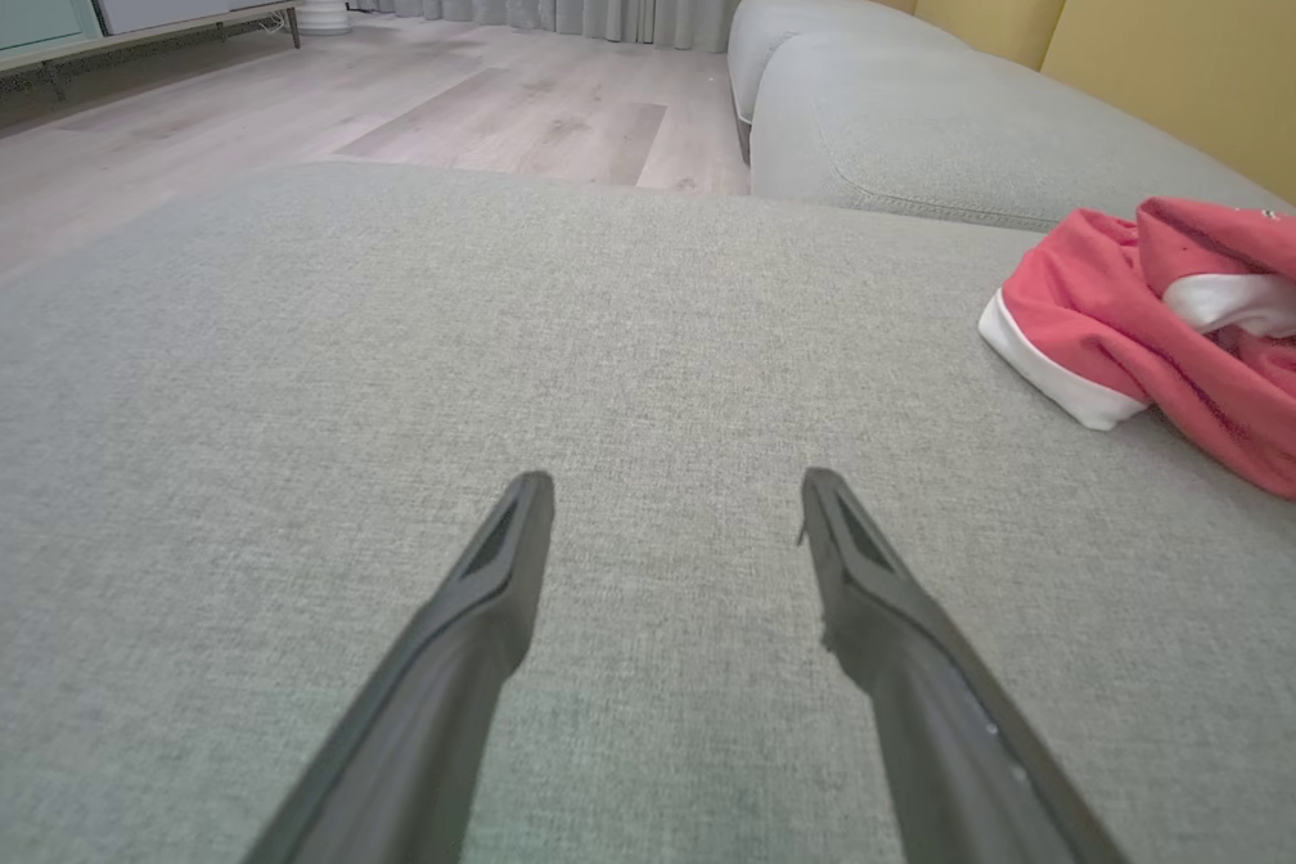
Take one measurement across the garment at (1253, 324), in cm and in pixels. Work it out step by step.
Real size ≈ 8.0 cm
Endpoints: (1225, 465), (1277, 212)
Apparent size = √((1277 − 1225)² + (465 − 212)²) = 258 px
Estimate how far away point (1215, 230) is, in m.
0.191
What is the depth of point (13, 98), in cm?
161.5
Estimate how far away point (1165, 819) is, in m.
0.125
